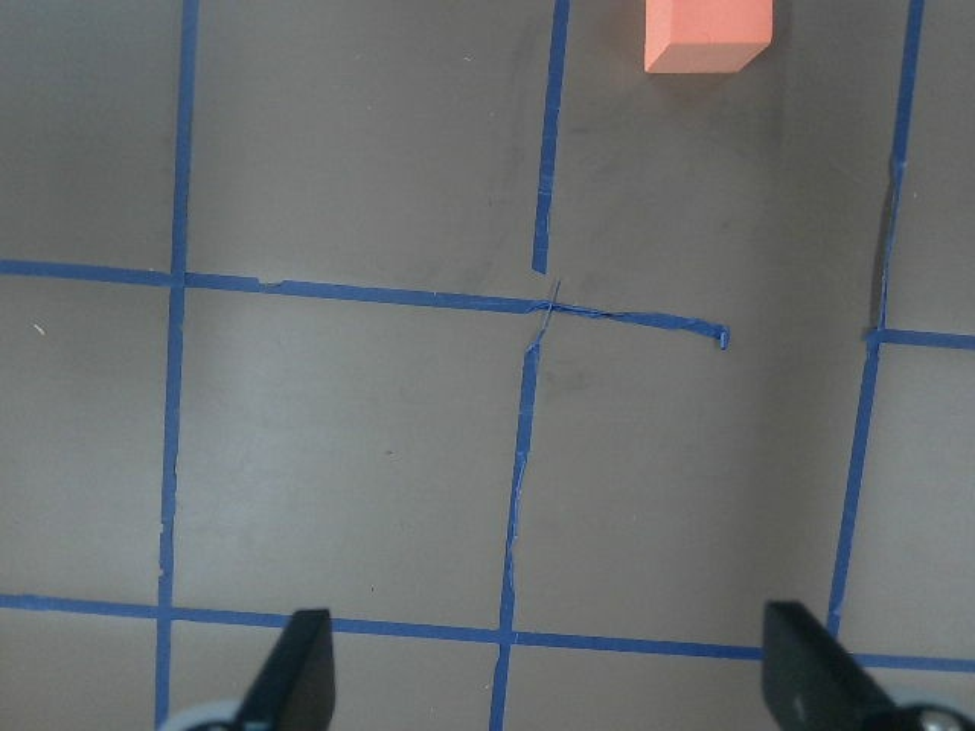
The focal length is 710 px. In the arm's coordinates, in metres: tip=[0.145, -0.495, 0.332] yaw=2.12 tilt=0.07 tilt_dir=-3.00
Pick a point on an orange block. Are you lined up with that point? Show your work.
Orange block: pixel (695, 37)
Going straight down, the gripper lands at: (500, 429)
Error right in the image: about 0.118 m
Error up in the image: about 0.237 m
Image right, in the arm's axes = (cos(yaw), sin(yaw)) = (cos(2.12), sin(2.12)) = (-0.522, 0.853)
Image up, in the arm's axes = (-sin(yaw), cos(yaw)) = (-0.853, -0.522)
Move = error right * image right + error up * image up = 0.118 * (-0.522, 0.853) + 0.237 * (-0.853, -0.522) = (-0.264, -0.023) m
Goal = tip + move = (0.145, -0.495) + (-0.264, -0.023) = (-0.119, -0.518) m
Distance to move = sqrt((-0.264)^2 + (-0.023)^2) = 0.265 m
Lined up (within 0.02 m)? 0.265 >= 0.02, so no
